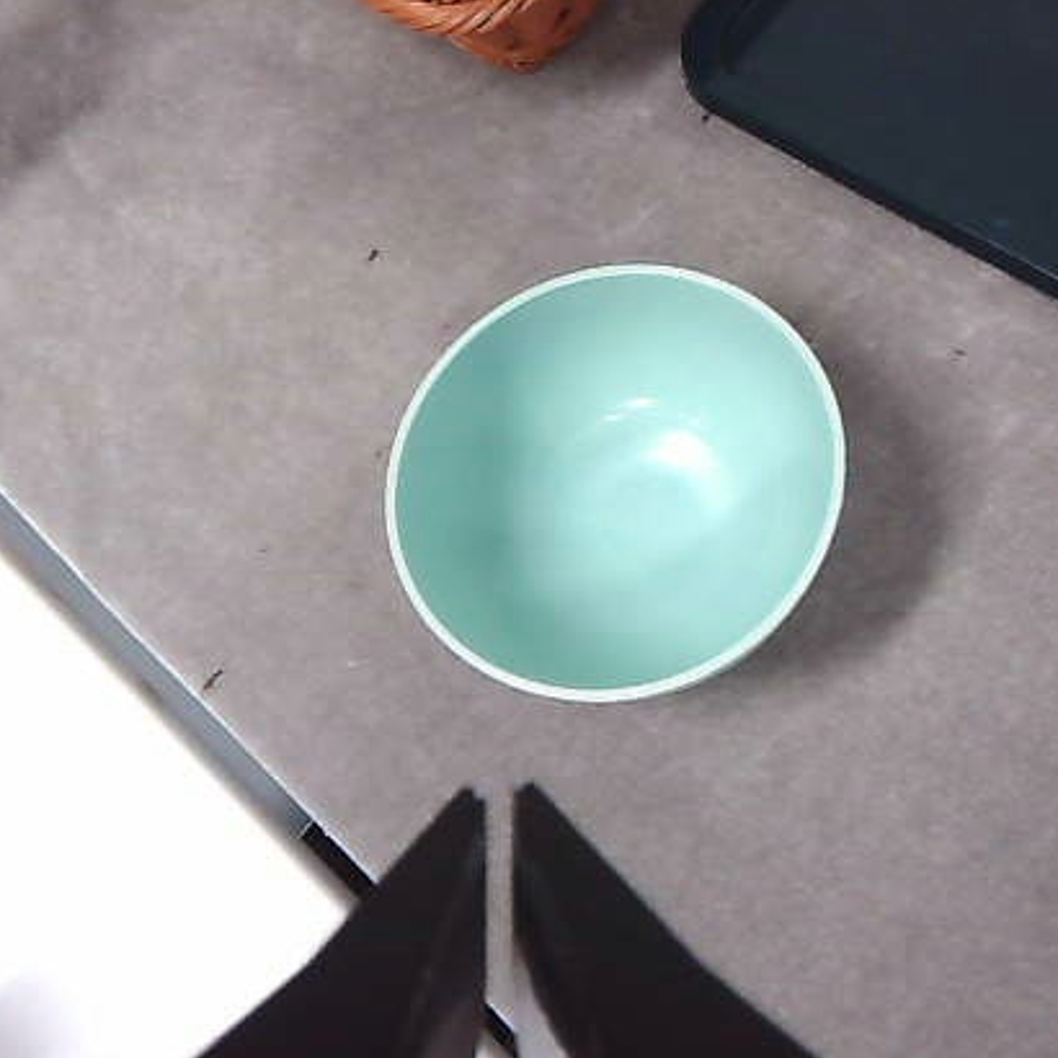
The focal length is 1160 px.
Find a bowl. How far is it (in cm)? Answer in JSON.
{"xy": [620, 478], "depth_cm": 35.6}
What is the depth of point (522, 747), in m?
0.341
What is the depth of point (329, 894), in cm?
34.4
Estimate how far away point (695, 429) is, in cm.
34.9
